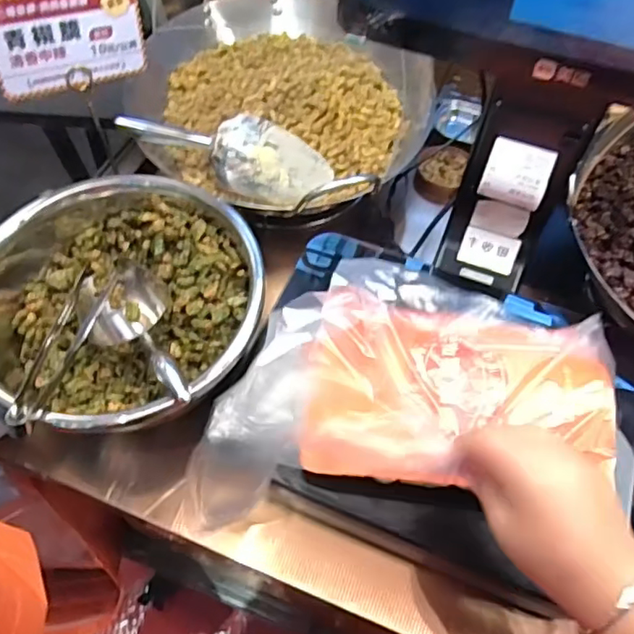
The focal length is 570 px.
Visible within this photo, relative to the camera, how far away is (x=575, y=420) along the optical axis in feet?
1.53

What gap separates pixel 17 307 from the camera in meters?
0.62

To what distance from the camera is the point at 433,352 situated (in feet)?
1.68

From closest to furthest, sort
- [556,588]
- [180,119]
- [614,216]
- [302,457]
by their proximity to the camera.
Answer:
1. [556,588]
2. [302,457]
3. [614,216]
4. [180,119]

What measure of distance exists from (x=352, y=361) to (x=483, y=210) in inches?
10.44

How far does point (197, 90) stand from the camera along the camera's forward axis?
0.72m

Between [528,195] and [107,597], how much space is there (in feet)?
2.19

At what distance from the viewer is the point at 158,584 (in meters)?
1.27

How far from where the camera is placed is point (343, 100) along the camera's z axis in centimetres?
69.1

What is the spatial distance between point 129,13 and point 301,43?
26.7 cm

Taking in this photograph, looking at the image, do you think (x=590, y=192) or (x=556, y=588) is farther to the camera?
(x=590, y=192)

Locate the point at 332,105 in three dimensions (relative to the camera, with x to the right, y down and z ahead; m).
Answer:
(0.019, -0.253, 0.683)

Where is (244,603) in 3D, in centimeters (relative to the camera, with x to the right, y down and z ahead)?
(-14.8, 58.5, 116.3)

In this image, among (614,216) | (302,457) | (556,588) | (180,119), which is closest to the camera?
(556,588)

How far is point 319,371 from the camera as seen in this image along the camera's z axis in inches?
18.19

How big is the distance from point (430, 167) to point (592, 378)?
384 millimetres

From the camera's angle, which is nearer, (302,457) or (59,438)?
(302,457)

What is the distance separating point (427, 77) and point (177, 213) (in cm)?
30.7

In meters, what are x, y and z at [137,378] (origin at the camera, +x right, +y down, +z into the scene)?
(-0.186, 0.063, 0.592)

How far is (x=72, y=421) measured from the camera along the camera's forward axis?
0.49 metres

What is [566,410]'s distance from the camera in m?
0.48

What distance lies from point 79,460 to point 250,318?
1.018 ft

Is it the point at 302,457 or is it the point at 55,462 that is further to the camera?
the point at 55,462
